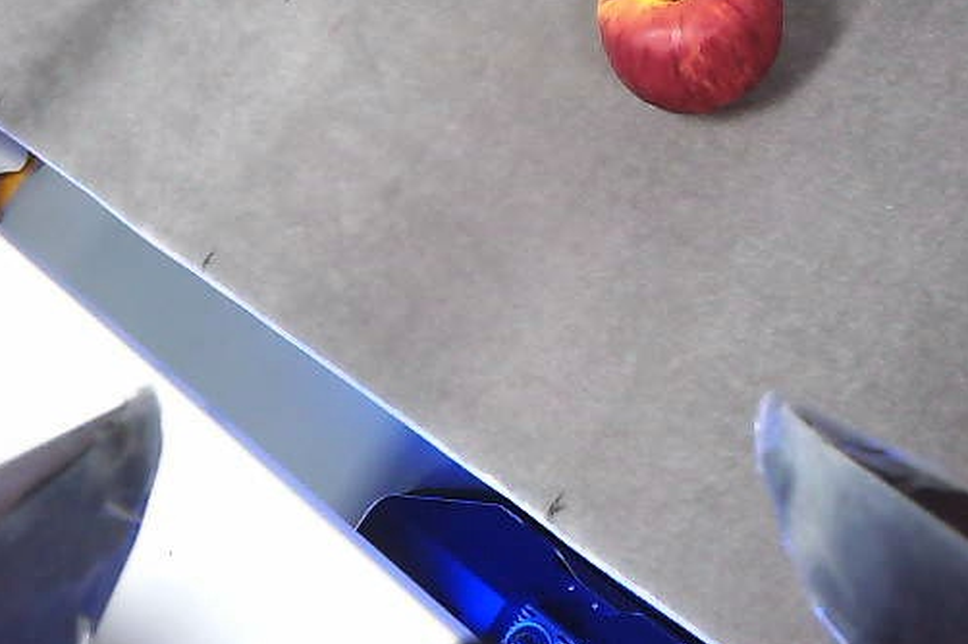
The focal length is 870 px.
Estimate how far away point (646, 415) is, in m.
0.334
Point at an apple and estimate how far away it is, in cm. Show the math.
Pixel: (689, 0)
Edges: (598, 12), (781, 12)
Apparent size = 781 - 598 = 183 px
Physical size ~ 6.8 cm
Distance = focal length * physical size / apparent size = 870 * 6.8 / 183 = 32.3 cm
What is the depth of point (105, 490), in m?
0.111
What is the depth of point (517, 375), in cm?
36.0
